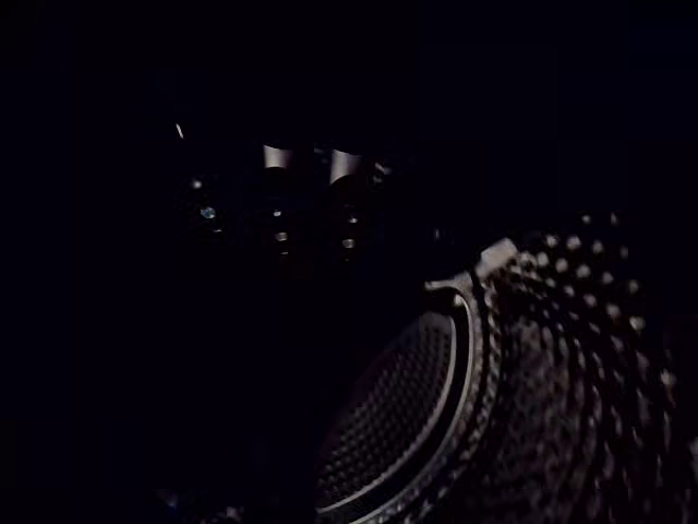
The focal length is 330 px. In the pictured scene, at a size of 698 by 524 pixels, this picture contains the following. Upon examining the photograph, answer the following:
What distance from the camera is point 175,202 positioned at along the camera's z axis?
9.6 centimetres

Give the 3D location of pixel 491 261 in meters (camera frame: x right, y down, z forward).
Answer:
(0.039, -0.003, 0.096)

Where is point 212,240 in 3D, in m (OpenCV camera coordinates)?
(-0.040, -0.009, 0.090)

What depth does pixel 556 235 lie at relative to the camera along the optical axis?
0.241 feet

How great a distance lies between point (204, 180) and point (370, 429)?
85 mm

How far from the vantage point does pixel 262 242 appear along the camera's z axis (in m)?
0.094

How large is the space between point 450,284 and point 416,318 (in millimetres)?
14

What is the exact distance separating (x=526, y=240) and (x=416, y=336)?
1.52 inches

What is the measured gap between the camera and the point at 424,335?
0.314 ft

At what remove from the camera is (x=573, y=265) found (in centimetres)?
7.0

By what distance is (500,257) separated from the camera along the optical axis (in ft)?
0.295

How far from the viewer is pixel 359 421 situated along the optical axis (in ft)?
0.314

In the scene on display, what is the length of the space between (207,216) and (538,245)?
0.273 ft

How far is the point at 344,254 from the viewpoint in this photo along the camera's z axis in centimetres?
9.5

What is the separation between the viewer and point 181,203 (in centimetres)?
9.2

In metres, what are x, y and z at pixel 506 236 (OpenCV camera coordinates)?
(0.039, -0.010, 0.087)
